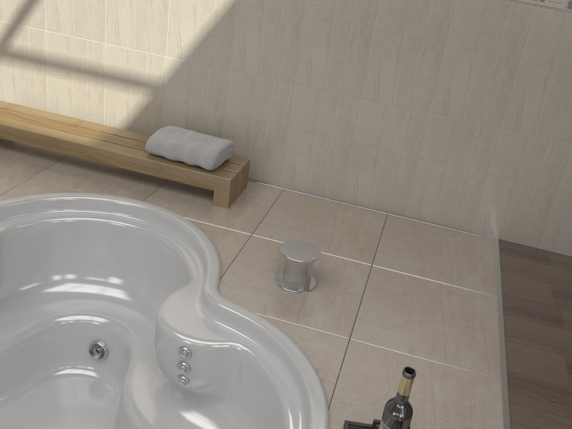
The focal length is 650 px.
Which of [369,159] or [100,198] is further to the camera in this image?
[369,159]

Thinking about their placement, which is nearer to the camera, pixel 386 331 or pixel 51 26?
pixel 386 331

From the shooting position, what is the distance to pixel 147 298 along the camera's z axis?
275 cm

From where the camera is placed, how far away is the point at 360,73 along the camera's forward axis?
2763mm

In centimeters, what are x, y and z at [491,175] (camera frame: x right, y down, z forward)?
(90, -17, 279)

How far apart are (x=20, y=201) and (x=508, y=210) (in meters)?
2.04

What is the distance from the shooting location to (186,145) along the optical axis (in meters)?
2.81

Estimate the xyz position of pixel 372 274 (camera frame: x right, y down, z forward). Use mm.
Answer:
(334, 231, 2490)

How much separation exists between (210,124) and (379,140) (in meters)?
0.79

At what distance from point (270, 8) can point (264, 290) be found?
1.23 m

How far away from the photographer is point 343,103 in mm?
2839

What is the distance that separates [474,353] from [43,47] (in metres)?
2.38

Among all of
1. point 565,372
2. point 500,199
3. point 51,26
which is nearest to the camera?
point 565,372

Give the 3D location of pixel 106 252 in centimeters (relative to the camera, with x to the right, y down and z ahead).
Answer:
(-75, 16, 276)

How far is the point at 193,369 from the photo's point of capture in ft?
6.98

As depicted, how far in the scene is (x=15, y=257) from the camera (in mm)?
2617

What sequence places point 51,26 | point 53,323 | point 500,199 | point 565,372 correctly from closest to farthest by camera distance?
point 565,372 → point 53,323 → point 500,199 → point 51,26

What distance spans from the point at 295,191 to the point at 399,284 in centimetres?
81

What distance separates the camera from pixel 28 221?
260 cm

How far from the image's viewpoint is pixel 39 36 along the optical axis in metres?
3.10

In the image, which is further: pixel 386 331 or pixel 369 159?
pixel 369 159

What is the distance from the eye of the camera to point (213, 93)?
117 inches

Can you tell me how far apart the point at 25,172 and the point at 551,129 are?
2.24m
